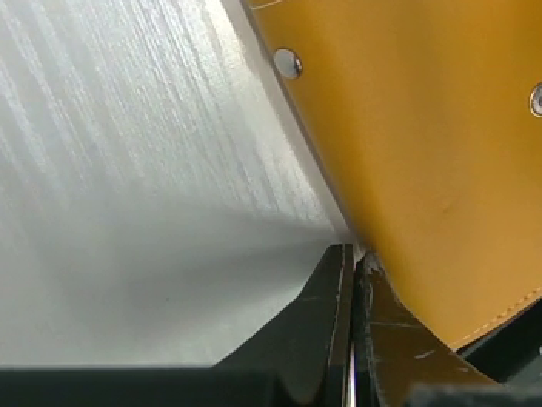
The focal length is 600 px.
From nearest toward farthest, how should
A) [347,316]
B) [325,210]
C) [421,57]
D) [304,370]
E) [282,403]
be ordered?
[282,403], [304,370], [347,316], [421,57], [325,210]

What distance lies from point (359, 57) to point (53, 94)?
58 mm

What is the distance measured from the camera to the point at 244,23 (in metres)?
0.125

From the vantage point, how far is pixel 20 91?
11.2cm

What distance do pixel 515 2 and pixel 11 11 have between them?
0.098 m

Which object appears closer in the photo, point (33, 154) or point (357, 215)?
point (33, 154)

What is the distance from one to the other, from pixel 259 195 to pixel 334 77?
33 millimetres

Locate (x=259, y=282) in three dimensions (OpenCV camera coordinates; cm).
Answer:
(-0.2, 1.9, 14.3)

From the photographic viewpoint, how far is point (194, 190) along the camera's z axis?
130mm

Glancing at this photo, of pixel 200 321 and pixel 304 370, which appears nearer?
pixel 304 370

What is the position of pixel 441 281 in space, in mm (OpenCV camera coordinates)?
(42, 19, 143)

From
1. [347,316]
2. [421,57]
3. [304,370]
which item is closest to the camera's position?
[304,370]

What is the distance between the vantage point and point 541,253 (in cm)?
14.8

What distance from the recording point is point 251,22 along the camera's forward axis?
0.413 feet

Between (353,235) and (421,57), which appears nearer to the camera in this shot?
(421,57)

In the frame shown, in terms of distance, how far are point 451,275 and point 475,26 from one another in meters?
0.059

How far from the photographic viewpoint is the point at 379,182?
0.129 metres

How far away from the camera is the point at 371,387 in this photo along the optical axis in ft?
0.230

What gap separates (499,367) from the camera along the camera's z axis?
0.193 metres

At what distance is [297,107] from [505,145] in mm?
49

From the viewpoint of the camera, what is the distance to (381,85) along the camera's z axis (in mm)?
120

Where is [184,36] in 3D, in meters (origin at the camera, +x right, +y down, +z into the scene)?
(-0.017, -0.033, 0.121)
